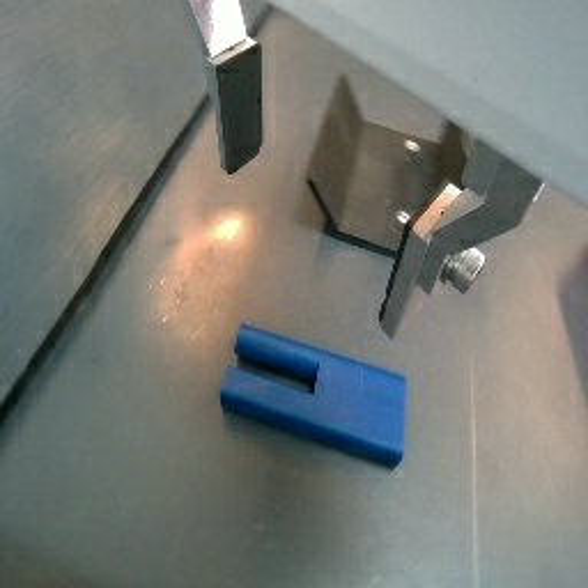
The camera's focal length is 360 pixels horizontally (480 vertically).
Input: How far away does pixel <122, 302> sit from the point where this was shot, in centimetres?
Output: 23.4 centimeters
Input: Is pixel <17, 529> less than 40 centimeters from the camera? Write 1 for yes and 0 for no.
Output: 1
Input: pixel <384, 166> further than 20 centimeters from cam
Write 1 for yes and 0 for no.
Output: 1
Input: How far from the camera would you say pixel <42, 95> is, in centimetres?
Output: 23.0 centimeters
